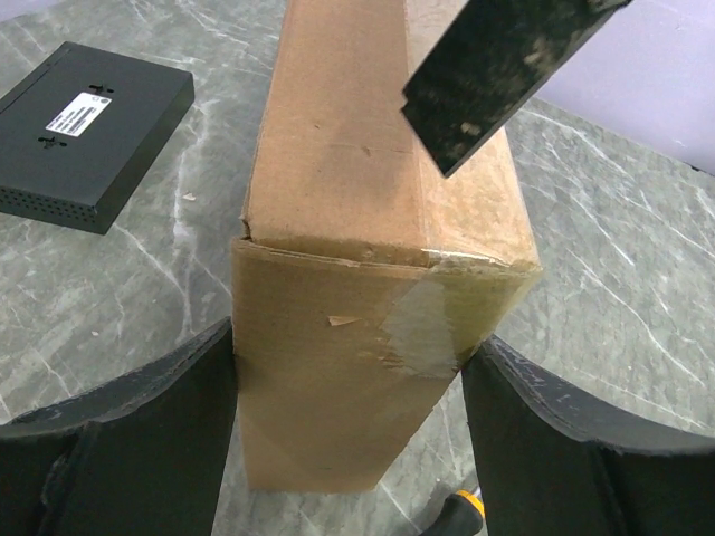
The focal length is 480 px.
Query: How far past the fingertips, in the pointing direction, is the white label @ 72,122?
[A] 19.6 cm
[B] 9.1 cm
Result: A
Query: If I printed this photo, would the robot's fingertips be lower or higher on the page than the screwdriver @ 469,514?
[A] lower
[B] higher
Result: B
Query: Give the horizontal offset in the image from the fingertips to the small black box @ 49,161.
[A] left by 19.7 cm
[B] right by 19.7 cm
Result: A
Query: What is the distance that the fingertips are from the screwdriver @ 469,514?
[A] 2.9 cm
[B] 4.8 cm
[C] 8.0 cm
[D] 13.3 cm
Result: D
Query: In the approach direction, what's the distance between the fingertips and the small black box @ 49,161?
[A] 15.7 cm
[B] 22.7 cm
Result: A
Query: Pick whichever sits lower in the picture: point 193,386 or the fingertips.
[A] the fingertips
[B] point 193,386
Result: B
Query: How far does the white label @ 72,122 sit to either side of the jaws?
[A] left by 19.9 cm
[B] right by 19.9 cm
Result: A
